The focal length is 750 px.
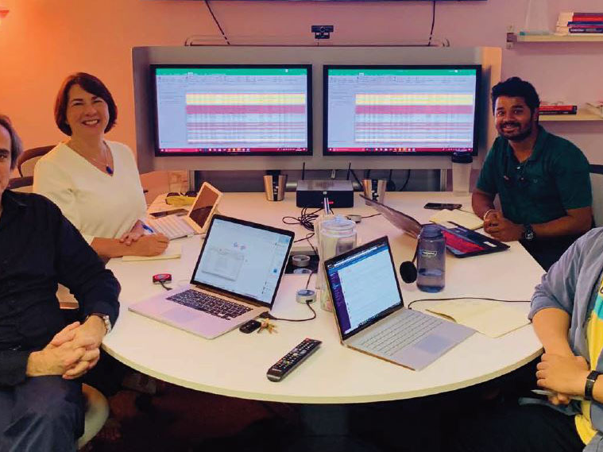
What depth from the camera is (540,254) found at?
2.92 metres

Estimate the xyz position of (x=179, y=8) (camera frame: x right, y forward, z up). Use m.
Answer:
(-0.60, 3.70, 1.07)

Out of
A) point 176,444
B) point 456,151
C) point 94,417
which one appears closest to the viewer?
point 94,417

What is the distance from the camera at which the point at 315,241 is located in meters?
2.72

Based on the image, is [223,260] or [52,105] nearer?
[223,260]

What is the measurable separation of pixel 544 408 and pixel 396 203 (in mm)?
1590

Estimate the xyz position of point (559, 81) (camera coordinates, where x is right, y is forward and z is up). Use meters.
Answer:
(1.30, 3.74, 0.73)

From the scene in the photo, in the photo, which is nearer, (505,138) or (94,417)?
(94,417)

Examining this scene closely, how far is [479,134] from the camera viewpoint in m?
3.46

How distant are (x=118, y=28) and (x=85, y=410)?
90.9 inches

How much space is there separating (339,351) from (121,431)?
4.13 ft

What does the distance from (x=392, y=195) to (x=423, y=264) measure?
130cm

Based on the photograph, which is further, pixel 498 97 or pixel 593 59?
pixel 593 59

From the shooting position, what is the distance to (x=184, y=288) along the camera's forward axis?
224cm

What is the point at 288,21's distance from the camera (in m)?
3.69

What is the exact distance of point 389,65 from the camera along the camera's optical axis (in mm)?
3356

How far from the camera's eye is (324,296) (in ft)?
6.79

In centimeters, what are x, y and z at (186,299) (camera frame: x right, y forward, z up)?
(-33, 214, -21)

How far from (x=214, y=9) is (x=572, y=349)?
100 inches

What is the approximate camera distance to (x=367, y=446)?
8.12 ft

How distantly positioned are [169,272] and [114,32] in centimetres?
183

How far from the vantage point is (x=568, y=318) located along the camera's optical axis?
192 cm

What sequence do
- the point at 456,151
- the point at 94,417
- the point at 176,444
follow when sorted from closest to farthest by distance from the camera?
the point at 94,417 < the point at 176,444 < the point at 456,151
